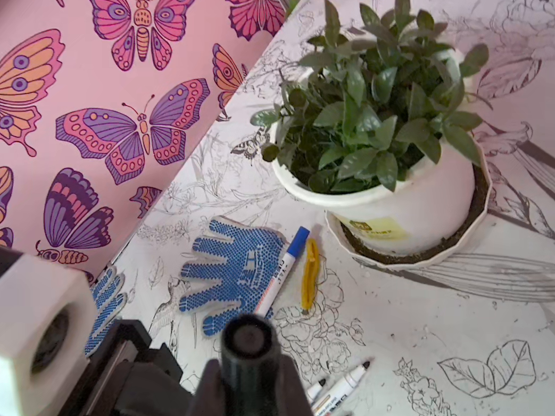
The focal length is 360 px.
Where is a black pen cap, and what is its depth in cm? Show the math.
Position in the image: (250, 357)
Endpoints: (223, 383), (274, 386)
Apparent span = √((274 − 223)² + (386 − 383)²) = 51 px
Real span ≈ 1.1 cm
Depth = focal length × real span ÷ apparent span = 360 × 1.1 ÷ 51 = 7.8 cm
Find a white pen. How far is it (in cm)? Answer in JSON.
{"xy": [296, 248], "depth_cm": 41.8}
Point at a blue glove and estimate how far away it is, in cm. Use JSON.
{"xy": [235, 264], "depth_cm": 47.9}
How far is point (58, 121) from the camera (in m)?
0.617
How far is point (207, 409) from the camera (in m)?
0.074
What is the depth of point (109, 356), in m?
0.169
